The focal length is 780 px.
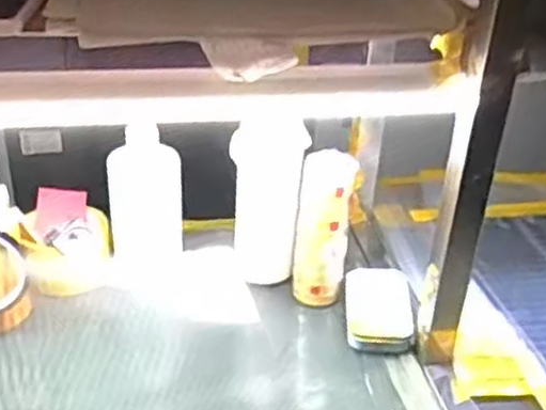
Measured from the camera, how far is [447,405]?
719mm

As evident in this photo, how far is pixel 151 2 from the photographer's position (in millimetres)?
821

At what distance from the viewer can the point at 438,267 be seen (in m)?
0.713

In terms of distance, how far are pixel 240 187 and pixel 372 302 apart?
183mm

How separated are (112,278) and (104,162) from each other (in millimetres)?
125

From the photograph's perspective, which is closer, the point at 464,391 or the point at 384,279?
the point at 464,391

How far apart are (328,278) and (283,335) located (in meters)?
0.091

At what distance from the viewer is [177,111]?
2.642 feet

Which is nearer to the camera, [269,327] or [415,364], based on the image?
[415,364]

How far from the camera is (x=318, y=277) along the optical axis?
2.659ft

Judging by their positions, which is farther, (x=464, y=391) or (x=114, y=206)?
(x=114, y=206)

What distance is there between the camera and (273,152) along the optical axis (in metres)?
0.801

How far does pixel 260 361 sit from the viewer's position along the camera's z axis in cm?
85.7

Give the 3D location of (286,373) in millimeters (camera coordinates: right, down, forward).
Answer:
(15, 186, 850)

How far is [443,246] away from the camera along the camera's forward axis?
2.276ft

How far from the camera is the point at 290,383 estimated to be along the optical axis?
853mm

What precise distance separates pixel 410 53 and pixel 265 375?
379 millimetres

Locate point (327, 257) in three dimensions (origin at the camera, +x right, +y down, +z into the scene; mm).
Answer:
(56, 55, 806)

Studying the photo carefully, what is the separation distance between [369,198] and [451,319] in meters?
0.269

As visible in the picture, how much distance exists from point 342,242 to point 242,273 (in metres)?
0.125

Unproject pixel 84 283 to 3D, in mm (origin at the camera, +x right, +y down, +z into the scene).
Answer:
(-201, 84, 821)
